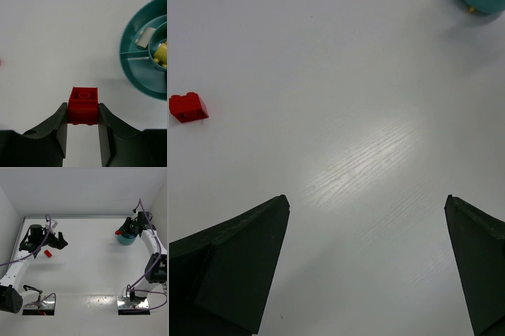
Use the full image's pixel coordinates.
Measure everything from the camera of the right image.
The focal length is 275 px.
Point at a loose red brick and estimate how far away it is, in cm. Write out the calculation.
Location: (187, 107)
Edge pixels: (184, 94), (190, 121)
Span in pixels = √((190 − 184)² + (121 − 94)²) = 28 px
Actual span ≈ 3.3 cm
Distance = focal length × actual span / span in pixels = 275 × 3.3 / 28 = 32.4 cm
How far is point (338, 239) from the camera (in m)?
0.361
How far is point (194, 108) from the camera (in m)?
0.310
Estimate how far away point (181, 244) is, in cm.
8.3
